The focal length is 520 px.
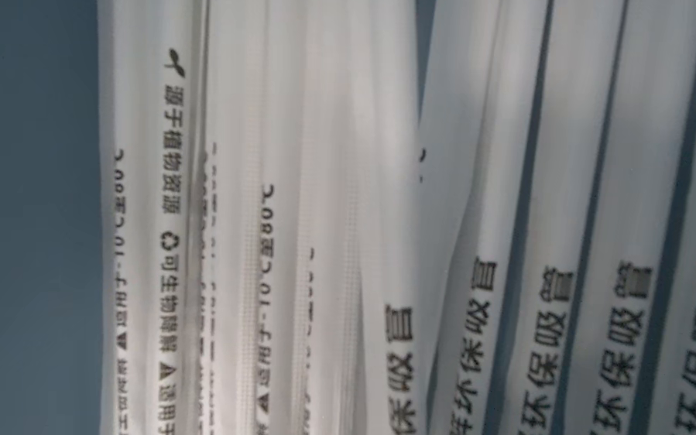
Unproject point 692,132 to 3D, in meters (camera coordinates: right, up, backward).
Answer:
(0.061, 0.014, -0.087)

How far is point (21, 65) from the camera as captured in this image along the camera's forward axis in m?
0.124

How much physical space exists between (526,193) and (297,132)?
0.161 feet

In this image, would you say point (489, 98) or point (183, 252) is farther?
point (183, 252)

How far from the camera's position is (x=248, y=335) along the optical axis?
122 millimetres

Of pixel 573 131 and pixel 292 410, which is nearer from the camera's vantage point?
pixel 573 131

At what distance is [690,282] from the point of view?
0.284 feet

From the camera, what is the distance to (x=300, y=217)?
4.47 inches

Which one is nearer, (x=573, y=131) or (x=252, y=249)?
(x=573, y=131)

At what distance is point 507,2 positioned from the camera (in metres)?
0.097

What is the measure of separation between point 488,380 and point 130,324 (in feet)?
0.288

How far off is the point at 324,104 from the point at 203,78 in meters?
0.032

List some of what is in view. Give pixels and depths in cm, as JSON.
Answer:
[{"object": "straws", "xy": [537, 335], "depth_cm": 9.8}]

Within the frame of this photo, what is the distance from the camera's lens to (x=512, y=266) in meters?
0.101

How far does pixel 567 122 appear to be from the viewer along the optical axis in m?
0.092

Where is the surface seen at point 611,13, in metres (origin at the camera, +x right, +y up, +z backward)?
(0.046, 0.033, -0.089)

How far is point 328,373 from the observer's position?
0.369 ft

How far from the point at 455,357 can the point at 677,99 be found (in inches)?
2.36
